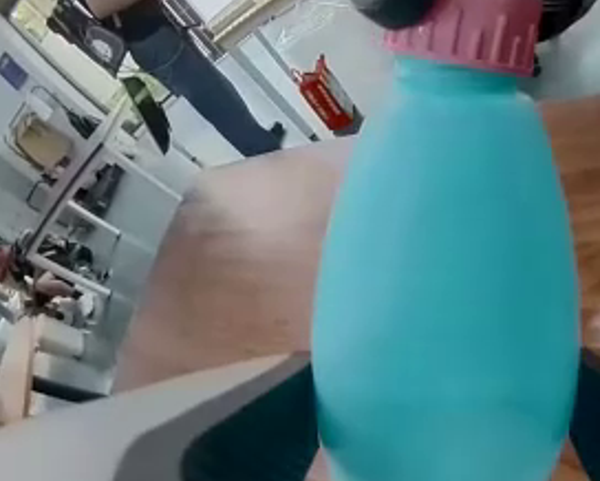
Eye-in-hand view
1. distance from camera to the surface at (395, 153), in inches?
3 in
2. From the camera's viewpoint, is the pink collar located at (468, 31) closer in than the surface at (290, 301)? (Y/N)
Y
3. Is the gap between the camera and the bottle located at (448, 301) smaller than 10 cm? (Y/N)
Y
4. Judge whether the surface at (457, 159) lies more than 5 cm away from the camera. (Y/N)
Y
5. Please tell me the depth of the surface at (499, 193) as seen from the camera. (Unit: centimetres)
6 cm
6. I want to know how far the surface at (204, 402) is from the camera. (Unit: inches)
3 in
